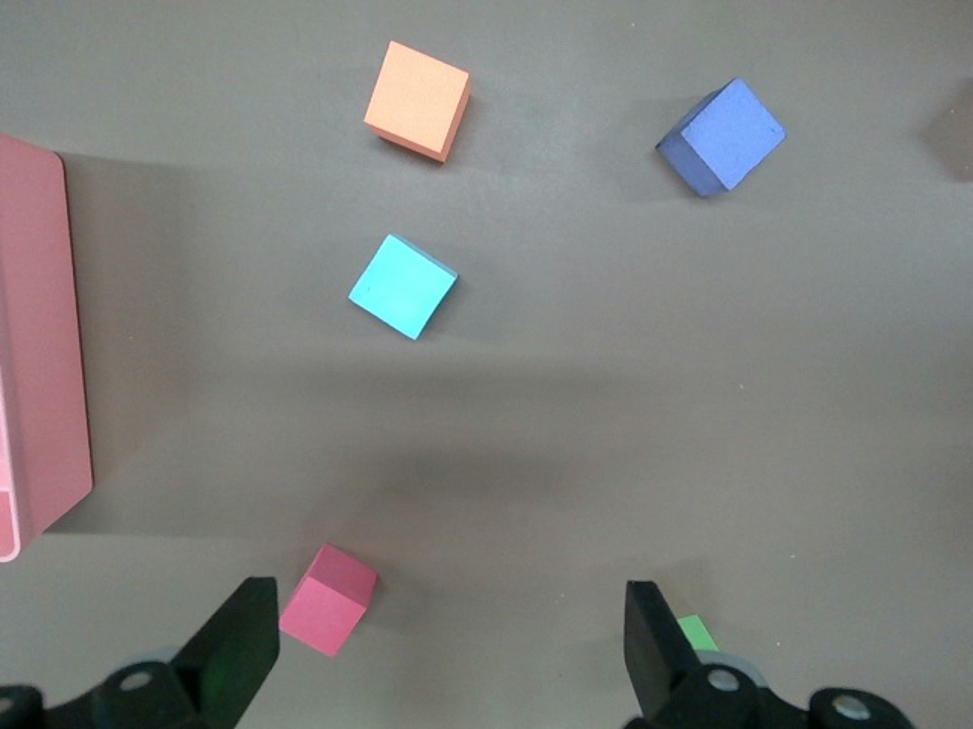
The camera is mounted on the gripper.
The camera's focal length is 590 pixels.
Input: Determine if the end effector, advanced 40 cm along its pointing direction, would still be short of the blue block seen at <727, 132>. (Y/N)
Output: N
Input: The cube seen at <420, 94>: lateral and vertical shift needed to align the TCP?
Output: 4.1 cm to the left, 23.8 cm up
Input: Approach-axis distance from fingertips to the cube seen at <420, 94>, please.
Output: About 28.0 cm
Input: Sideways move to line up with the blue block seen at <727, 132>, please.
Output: 18.6 cm to the right
